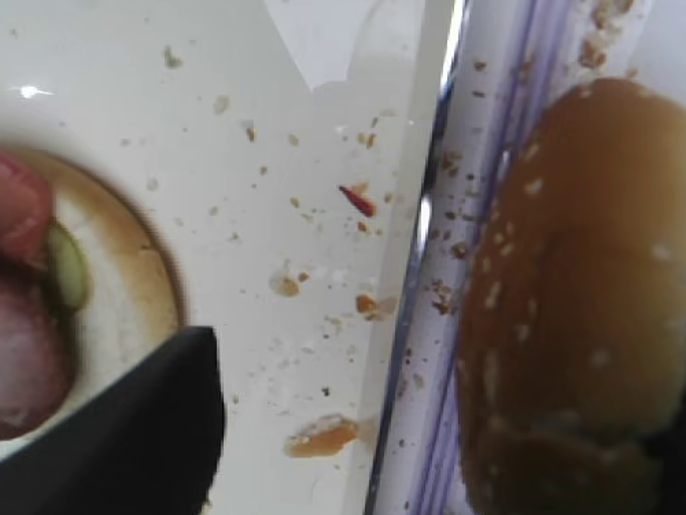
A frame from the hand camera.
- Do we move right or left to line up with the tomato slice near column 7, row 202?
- Pretty sure it's left.
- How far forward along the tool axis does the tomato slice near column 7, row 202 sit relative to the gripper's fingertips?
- It's 5.3 centimetres.
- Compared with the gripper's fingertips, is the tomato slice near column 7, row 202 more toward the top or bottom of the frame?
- The tomato slice near column 7, row 202 is closer to the top edge than the gripper's fingertips.
